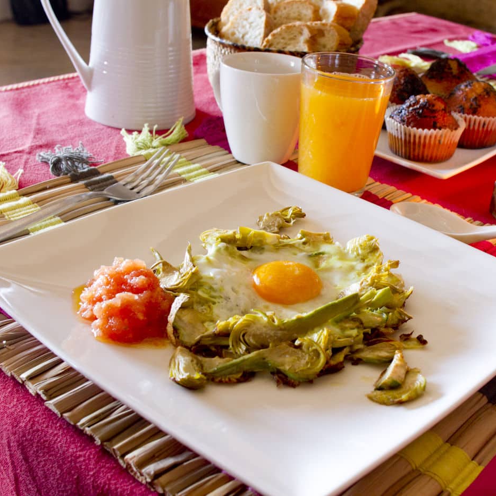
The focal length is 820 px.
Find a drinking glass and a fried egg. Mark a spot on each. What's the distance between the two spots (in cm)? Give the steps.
Drinking glass: at (341, 118), depth ≈ 66.8 cm
Fried egg: at (276, 277), depth ≈ 52.5 cm
Difference across the image ≈ 13.4 cm
Depth difference = 66.8 − 52.5 = 14.3 cm
Total distance = √(difference across the image² + depth difference²) = √(13.4² + 14.3²) = 19.6 cm
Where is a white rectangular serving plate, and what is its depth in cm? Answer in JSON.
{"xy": [460, 154], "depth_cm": 77.6}
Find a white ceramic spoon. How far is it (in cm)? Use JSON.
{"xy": [465, 227], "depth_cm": 64.5}
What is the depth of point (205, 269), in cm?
52.1
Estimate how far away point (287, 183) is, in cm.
64.3
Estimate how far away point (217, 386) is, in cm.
46.6
